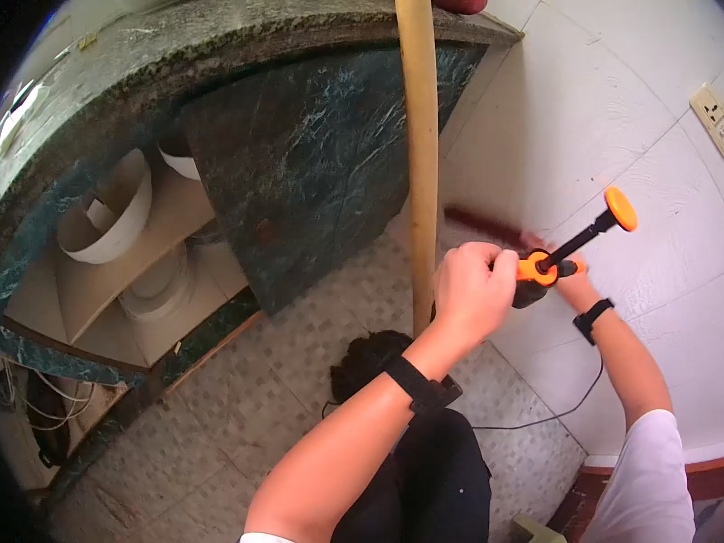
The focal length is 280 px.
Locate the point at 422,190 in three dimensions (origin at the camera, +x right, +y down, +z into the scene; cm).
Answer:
(6.3, -8.7, 28.3)

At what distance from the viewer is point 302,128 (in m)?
0.265

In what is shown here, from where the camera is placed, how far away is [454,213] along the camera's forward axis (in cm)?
63.7

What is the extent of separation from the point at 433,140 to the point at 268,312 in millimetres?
531

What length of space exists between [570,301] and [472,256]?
0.307 metres

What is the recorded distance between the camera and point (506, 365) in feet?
2.782

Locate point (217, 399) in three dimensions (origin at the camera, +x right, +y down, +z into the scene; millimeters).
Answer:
(-431, 364, 667)

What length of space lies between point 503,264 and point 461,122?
1.429 feet

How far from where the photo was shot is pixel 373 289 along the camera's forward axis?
89.4cm

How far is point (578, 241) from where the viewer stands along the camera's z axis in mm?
206

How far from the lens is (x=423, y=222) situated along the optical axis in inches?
12.31

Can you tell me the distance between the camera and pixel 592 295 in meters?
0.350

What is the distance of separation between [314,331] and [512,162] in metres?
0.679

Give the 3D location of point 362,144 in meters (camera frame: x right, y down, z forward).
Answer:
(-0.002, -0.184, 0.374)

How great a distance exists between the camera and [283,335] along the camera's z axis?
2.548 ft

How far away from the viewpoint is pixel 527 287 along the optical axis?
0.871ft

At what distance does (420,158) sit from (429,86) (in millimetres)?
76
